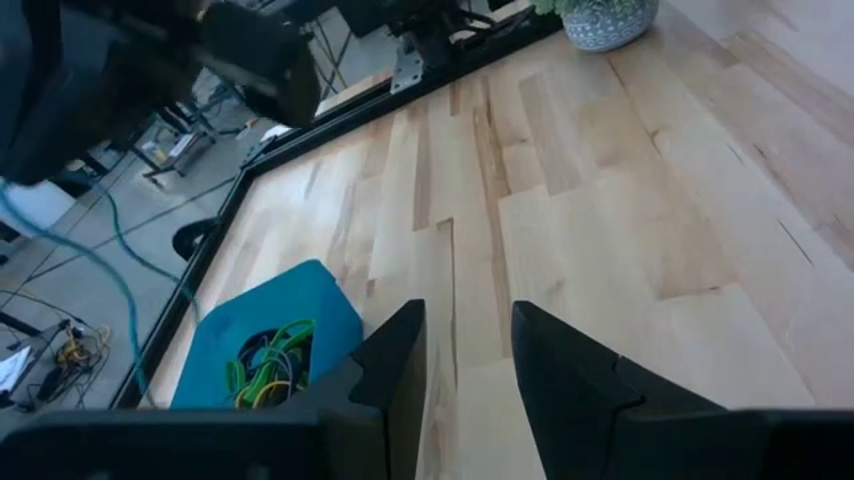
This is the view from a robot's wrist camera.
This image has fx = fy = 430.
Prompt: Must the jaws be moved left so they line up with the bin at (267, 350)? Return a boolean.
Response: True

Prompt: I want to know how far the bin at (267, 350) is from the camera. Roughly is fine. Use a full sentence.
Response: The range from the camera to the bin at (267, 350) is 34 cm.

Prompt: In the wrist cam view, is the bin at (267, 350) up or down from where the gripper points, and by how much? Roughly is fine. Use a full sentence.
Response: Measured in the wrist cam image, the bin at (267, 350)'s vertical distance from the end effector's aim line is 14 cm down.

